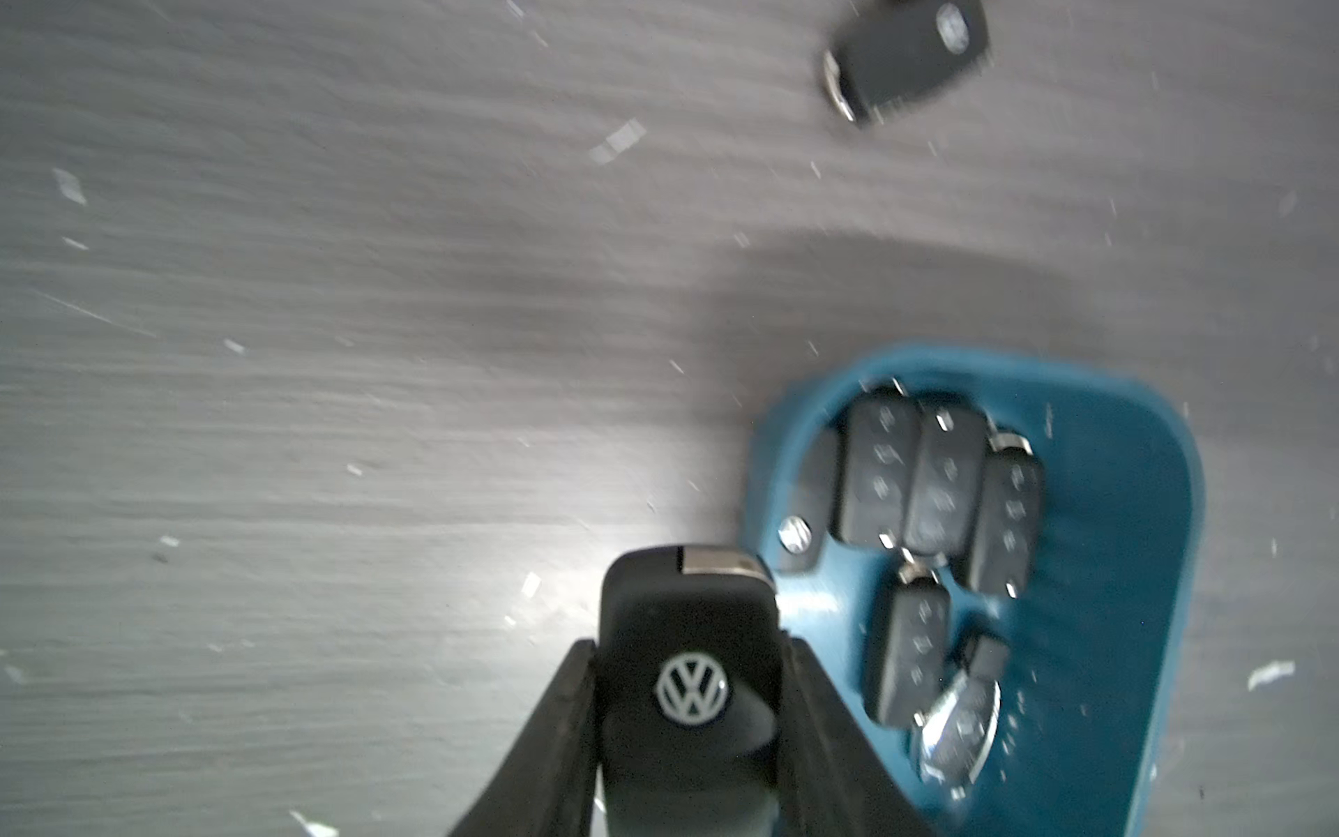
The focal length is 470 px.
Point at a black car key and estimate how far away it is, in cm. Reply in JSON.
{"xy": [881, 440], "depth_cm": 18.6}
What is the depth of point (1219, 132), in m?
0.229
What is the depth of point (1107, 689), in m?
0.179
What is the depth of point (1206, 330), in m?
0.239
